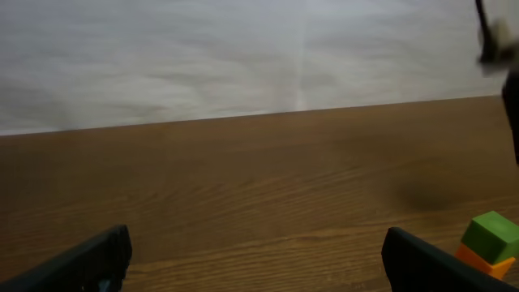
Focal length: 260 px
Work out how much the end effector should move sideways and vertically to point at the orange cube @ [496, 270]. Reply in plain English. The offset is 197 mm right and 115 mm down.
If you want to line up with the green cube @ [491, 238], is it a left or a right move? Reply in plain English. Right, that's it.
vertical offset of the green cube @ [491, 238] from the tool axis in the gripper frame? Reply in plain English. In the gripper frame, the vertical correction needed to align with the green cube @ [491, 238] is 87 mm down.
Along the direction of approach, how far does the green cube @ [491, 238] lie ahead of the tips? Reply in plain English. 99 mm forward.
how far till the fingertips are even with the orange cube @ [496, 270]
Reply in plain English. About 91 mm, forward only.
